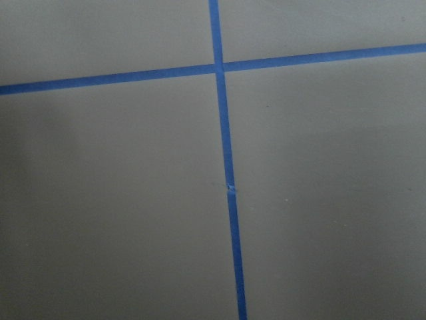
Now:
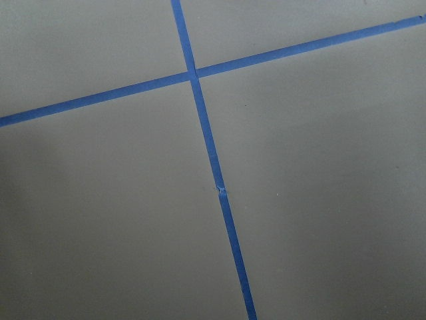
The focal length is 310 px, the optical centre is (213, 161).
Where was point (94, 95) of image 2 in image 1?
[117, 75]
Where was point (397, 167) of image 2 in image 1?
[409, 190]
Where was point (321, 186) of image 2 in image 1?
[331, 198]
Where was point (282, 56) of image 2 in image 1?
[312, 62]
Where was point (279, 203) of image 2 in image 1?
[286, 209]
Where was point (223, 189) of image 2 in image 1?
[233, 187]
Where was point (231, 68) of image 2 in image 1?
[259, 66]
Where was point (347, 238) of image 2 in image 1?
[349, 253]
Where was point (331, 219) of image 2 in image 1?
[336, 232]
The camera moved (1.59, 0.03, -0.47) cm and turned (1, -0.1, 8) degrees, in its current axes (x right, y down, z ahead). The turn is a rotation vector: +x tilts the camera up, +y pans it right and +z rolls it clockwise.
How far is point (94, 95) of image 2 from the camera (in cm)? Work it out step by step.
In image 1: (117, 75)
Lens distortion: small
Without the rotation = (117, 75) rotated by (-1, 0.1, -8) degrees = (107, 95)
Shift in x = 107 - 94 = 13 px
Pixels from centre = 107 - 213 = -106 px
Depth = (focal length * move right - pixels from centre * move ahead) / shift = (310 * 1.59 - (-106) * (-0.47)) / 13 = (492.9 - 49.82) / 13 = 443.08 / 13 = 34.1 cm
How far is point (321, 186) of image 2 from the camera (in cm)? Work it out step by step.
In image 1: (331, 198)
Lens distortion: small
Without the rotation = (331, 198) rotated by (-1, 0.1, -8) degrees = (336, 187)
Shift in x = 336 - 321 = 15 px
Pixels from centre = 336 - 213 = 123 px
Depth = (focal length * move right - pixels from centre * move ahead) / shift = (310 * 1.59 - 123 * (-0.47)) / 15 = (492.9 - (-57.81)) / 15 = 550.71 / 15 = 36.7 cm
